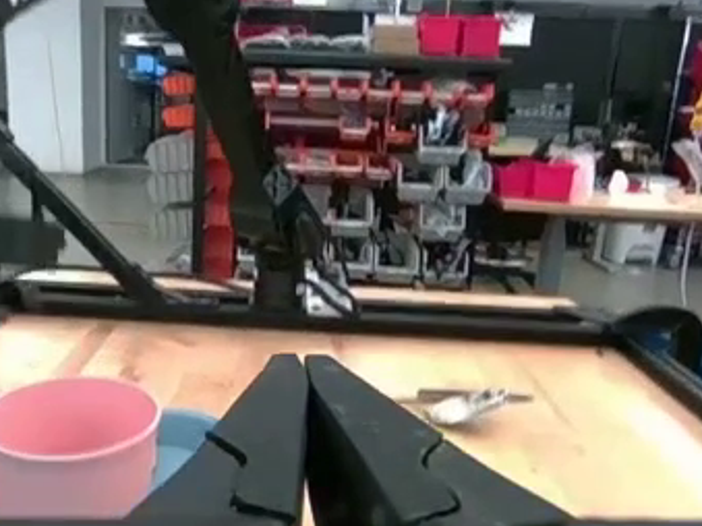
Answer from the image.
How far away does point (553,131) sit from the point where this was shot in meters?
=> ~3.85 m
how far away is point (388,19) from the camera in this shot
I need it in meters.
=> ~2.30 m
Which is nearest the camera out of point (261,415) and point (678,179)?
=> point (261,415)
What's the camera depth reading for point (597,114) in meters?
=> ~4.05 m
